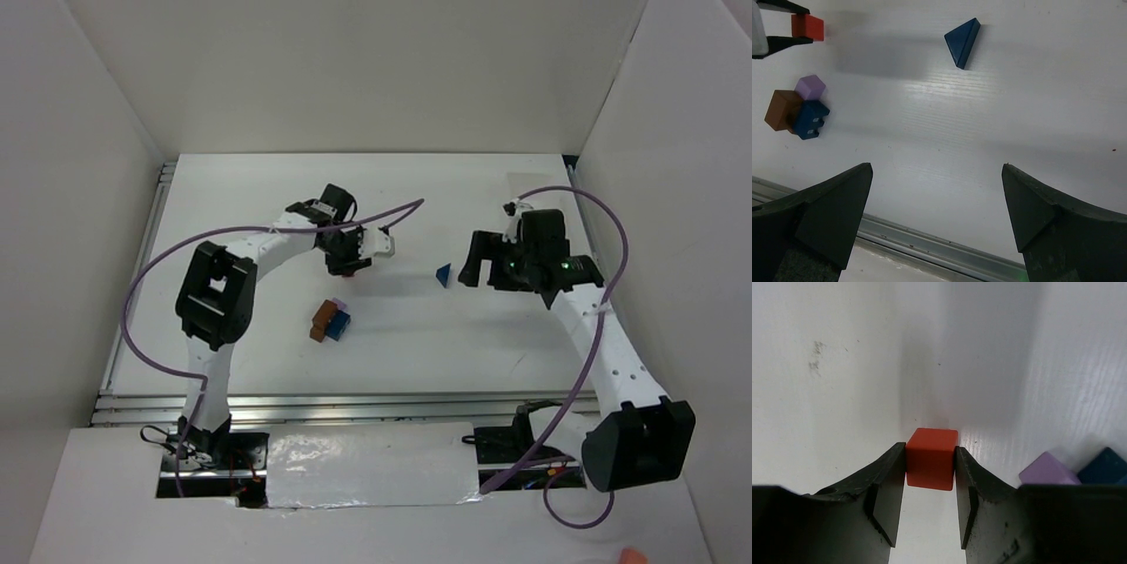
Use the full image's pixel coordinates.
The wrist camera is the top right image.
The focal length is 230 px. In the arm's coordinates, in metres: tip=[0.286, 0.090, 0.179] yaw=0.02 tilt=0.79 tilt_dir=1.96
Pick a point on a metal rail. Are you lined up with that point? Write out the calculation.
Metal rail: at (928, 241)
Where the gripper would land, going straight down: (984, 137)
Error right in the image ≈ -0.087 m
Error up in the image ≈ -0.172 m
Image right, in the arm's axes = (cos(yaw), sin(yaw)) = (cos(0.02), sin(0.02)) = (1.000, 0.020)
Image up, in the arm's axes = (-sin(yaw), cos(yaw)) = (-0.020, 1.000)
Move = error right · image right + error up · image up = -0.087 · (1.000, 0.020) + (-0.172) · (-0.020, 1.000) = (-0.084, -0.174) m
Goal = tip + move = (0.286, 0.090) + (-0.084, -0.174) = (0.202, -0.084) m
Length of the move = √((-0.084)² + (-0.174)²) = 0.193 m
Lined up (within 0.02 m)? 0.193 ≥ 0.02, so no
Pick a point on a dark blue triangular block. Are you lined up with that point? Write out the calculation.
Dark blue triangular block: at (963, 41)
Where the gripper would land, going straight down: (984, 137)
Error right in the image ≈ -0.021 m
Error up in the image ≈ 0.112 m
Image right, in the arm's axes = (cos(yaw), sin(yaw)) = (cos(0.02), sin(0.02)) = (1.000, 0.020)
Image up, in the arm's axes = (-sin(yaw), cos(yaw)) = (-0.020, 1.000)
Move = error right · image right + error up · image up = -0.021 · (1.000, 0.020) + 0.112 · (-0.020, 1.000) = (-0.023, 0.112) m
Goal = tip + move = (0.286, 0.090) + (-0.023, 0.112) = (0.263, 0.202) m
Length of the move = √((-0.023)² + 0.112²) = 0.114 m
Lined up (within 0.02 m)? 0.114 ≥ 0.02, so no
